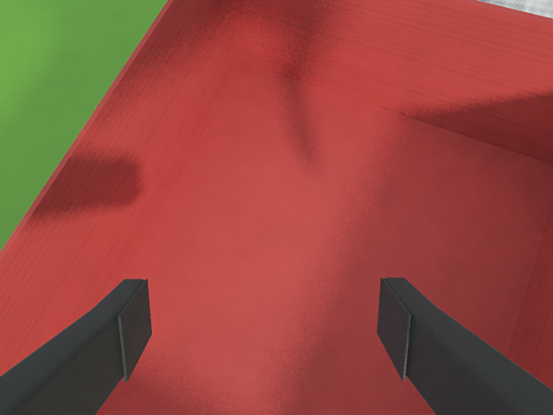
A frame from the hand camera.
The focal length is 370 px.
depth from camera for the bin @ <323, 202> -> 20.9 centimeters
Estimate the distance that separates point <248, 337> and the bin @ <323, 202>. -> 8.2 centimeters
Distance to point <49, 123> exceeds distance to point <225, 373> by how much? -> 6.4 centimeters
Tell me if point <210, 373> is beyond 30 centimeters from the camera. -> no
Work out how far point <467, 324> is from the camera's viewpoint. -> 18.4 centimeters
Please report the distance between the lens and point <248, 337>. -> 19.0 centimeters
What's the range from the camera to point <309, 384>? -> 18.1 centimeters
